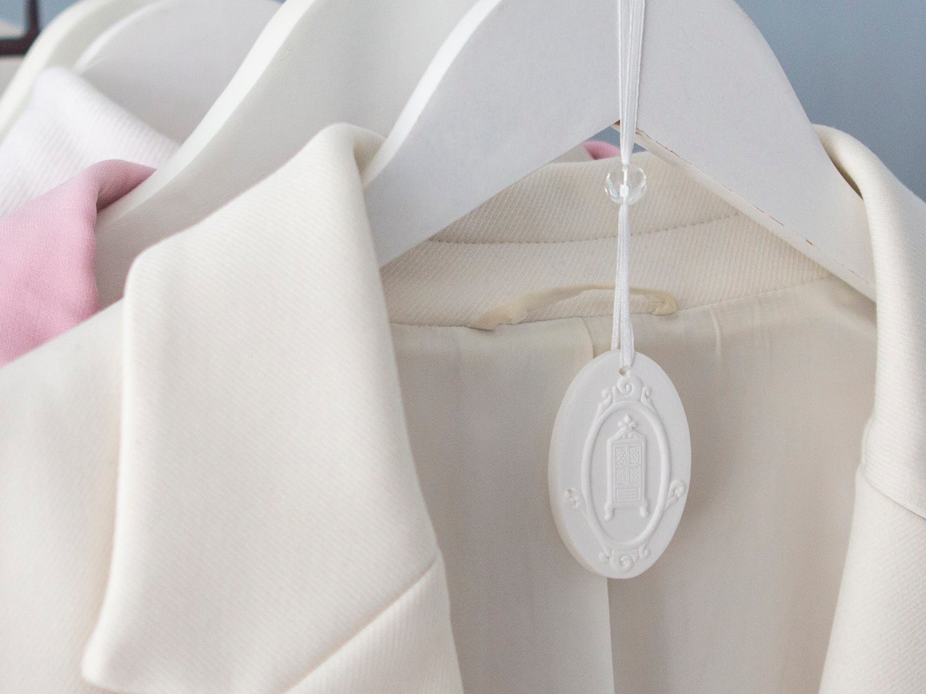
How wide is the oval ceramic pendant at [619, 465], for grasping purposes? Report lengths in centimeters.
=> 4.4 cm
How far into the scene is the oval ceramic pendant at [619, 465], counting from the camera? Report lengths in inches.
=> 24.2 in
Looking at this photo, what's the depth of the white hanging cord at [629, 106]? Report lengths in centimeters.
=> 58.8 cm
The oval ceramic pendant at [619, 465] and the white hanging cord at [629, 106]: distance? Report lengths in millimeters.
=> 111 mm
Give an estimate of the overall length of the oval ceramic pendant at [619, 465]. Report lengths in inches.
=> 2.8 in
